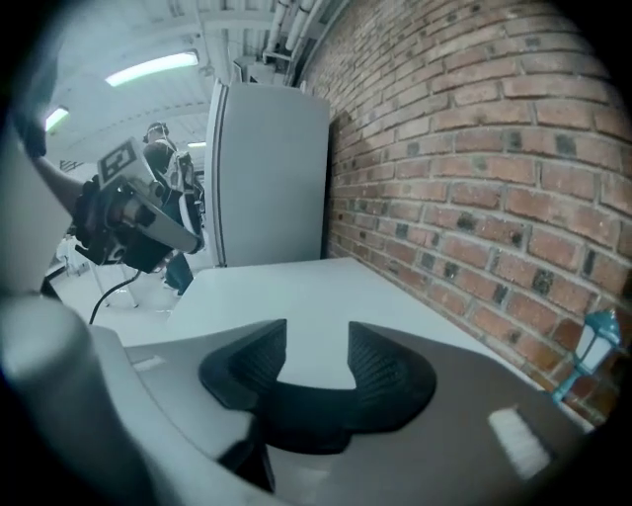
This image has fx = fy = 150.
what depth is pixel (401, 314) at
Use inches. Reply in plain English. The estimated depth of pixel (401, 314) from the camera is 12.3 in.
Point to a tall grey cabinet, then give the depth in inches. (267, 179), 23.7 in
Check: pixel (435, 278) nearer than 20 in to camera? yes
